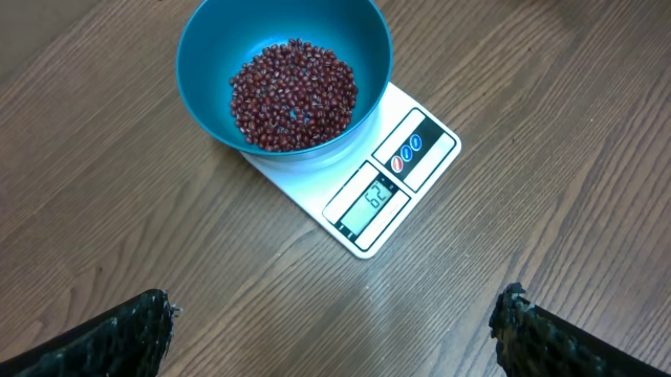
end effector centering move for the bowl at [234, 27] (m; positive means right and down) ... [-0.092, -0.069]
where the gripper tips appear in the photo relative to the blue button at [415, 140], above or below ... below
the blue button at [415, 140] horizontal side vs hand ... right
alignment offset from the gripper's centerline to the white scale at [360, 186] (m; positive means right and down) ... [0.021, 0.065]
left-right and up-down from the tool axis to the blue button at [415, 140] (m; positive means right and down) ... [0.075, 0.030]
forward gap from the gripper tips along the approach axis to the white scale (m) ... 0.214
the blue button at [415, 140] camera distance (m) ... 0.327
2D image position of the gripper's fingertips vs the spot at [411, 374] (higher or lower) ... higher
